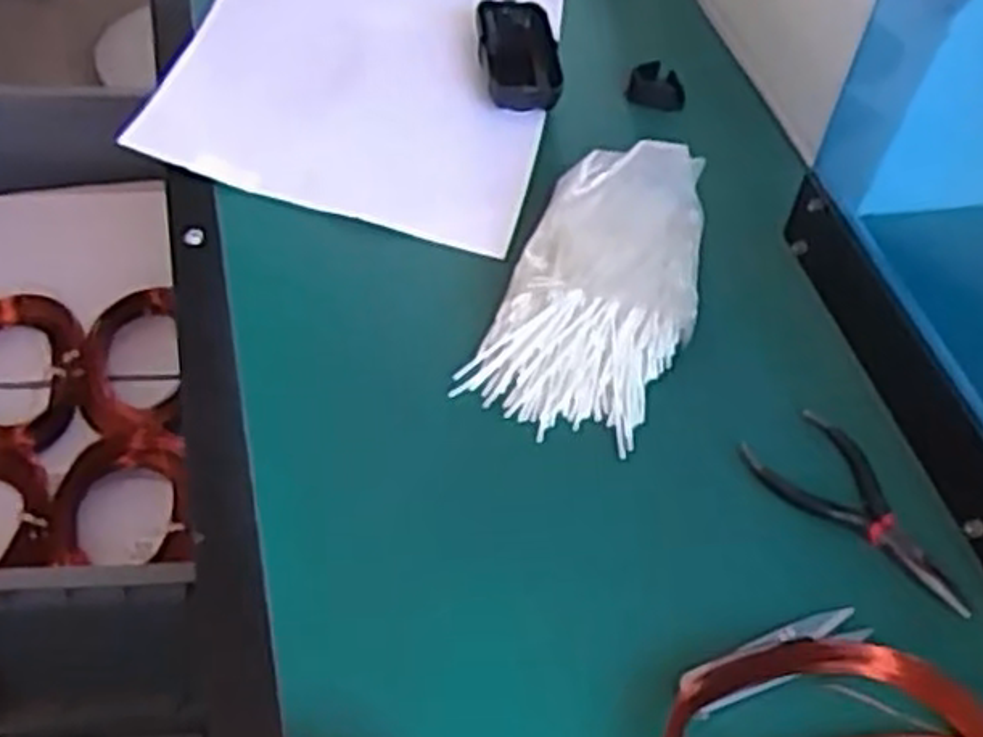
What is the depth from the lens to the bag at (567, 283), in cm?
61.3
